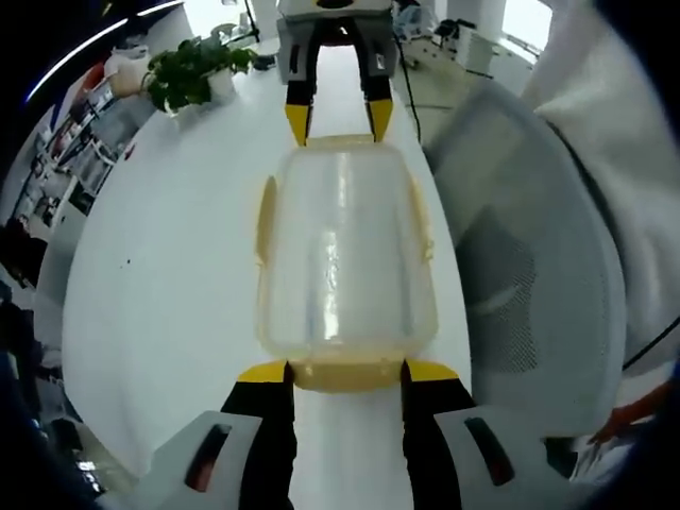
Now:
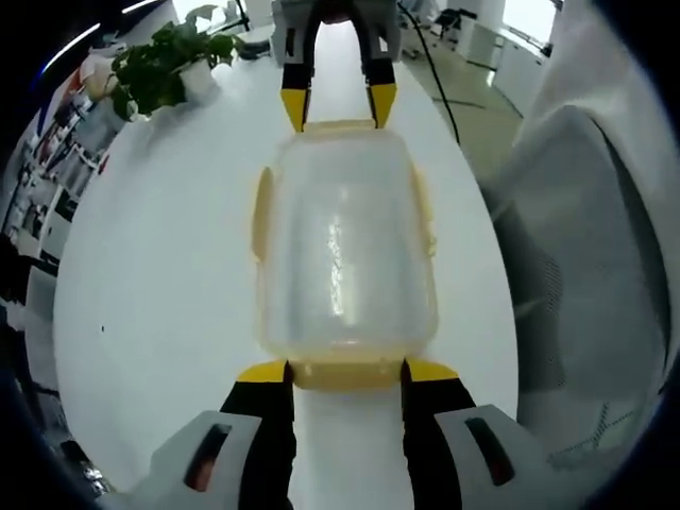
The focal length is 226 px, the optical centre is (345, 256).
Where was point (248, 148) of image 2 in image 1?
[261, 134]
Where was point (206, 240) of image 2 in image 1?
[229, 188]
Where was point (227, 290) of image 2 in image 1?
[241, 214]
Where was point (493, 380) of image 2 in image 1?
[432, 277]
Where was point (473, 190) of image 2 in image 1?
[417, 153]
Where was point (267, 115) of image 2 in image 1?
[275, 113]
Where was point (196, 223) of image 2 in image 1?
[221, 179]
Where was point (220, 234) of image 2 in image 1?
[239, 183]
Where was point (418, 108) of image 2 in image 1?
hidden
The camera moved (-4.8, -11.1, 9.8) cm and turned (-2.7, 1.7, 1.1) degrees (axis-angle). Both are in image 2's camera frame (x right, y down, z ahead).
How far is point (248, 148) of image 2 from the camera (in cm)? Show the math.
Same point in image 1: (261, 134)
Lens distortion: too large to triangulate
Depth ≈ 28.6 cm
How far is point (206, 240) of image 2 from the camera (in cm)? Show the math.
Same point in image 1: (229, 188)
Lens distortion: too large to triangulate
Depth ≈ 23.4 cm
